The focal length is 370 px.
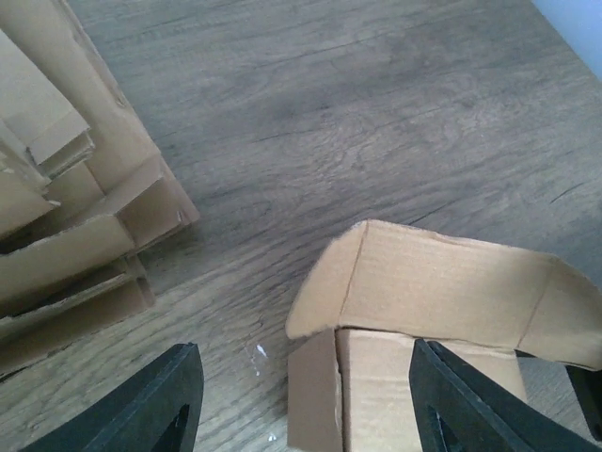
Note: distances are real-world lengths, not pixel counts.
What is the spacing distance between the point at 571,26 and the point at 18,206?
770mm

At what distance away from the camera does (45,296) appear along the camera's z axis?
0.244 m

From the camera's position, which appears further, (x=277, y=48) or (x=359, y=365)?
(x=277, y=48)

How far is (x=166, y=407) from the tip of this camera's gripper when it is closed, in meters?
0.036

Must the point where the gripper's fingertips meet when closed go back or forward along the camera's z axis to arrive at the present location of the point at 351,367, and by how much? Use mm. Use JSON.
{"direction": "forward", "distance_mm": 83}

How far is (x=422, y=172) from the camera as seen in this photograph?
0.403 meters

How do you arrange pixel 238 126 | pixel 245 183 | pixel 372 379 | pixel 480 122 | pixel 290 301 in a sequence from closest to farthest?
1. pixel 372 379
2. pixel 290 301
3. pixel 245 183
4. pixel 238 126
5. pixel 480 122

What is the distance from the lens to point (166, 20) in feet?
1.327

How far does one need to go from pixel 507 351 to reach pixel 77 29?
17.92 inches

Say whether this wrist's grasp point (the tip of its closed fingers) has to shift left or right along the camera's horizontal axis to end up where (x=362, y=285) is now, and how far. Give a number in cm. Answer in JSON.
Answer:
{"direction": "right", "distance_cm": 2.7}

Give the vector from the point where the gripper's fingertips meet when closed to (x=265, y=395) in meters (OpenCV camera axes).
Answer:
(-0.031, 0.094, 0.191)

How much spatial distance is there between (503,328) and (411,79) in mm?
350

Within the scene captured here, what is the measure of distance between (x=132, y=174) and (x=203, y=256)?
0.292ft

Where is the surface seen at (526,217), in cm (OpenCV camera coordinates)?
(24.9, -1.4, 41.2)

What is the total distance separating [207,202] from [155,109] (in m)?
0.112

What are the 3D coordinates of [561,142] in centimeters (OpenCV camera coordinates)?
(33.1, -11.2, 47.1)

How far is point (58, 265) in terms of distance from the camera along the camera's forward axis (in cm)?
22.8

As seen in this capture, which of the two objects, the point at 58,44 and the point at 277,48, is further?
the point at 277,48

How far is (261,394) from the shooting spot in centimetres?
28.6

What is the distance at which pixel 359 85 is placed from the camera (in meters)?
0.431

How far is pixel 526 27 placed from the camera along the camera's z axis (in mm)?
549

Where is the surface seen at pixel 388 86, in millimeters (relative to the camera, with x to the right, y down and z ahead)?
(100, -171, 440)

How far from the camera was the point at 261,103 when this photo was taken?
39.0 centimetres

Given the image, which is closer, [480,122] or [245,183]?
[245,183]

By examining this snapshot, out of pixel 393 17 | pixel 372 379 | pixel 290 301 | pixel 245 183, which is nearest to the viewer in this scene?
pixel 372 379

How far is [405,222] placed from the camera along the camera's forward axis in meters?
0.373

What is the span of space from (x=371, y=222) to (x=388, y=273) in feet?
0.089
